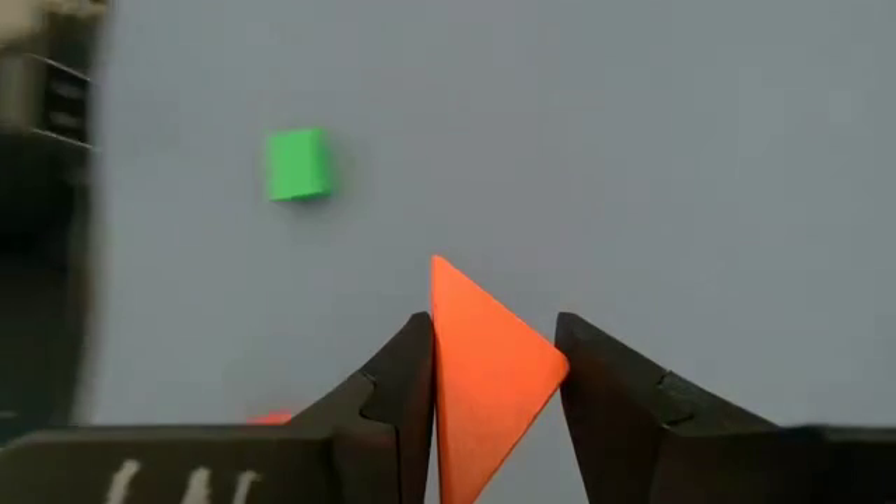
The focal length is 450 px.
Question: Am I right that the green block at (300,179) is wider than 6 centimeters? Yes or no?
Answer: no

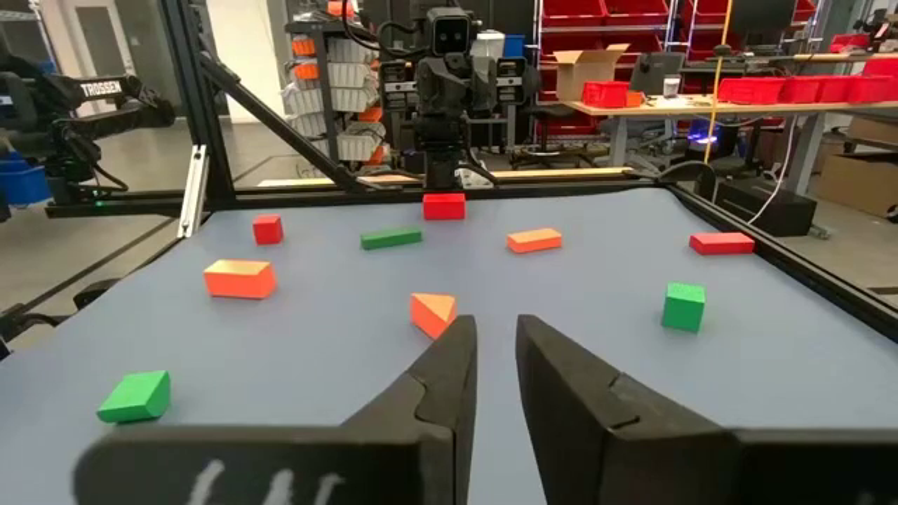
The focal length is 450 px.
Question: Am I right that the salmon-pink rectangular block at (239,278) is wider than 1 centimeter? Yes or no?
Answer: yes

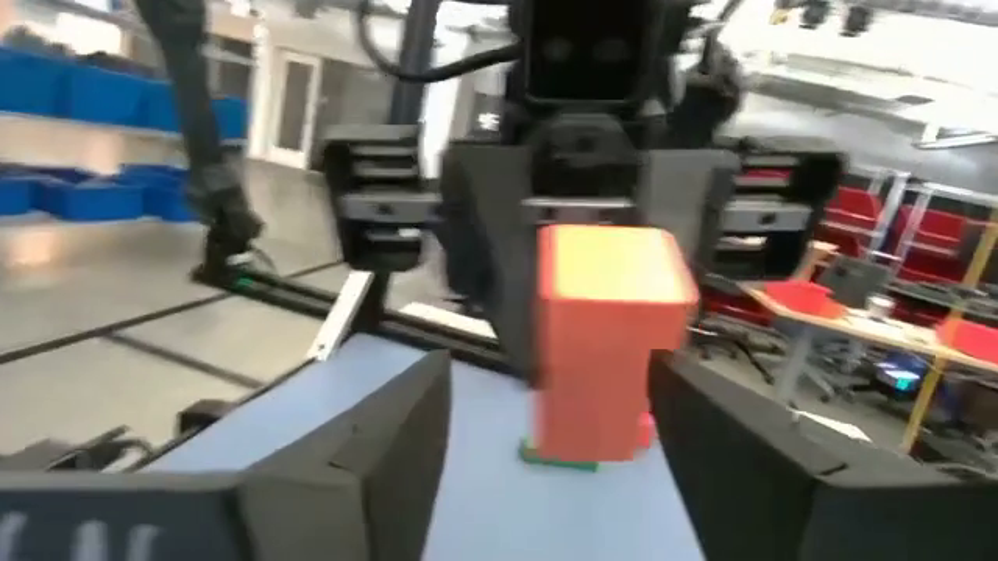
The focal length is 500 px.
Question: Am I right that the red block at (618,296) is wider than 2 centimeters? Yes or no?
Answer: yes

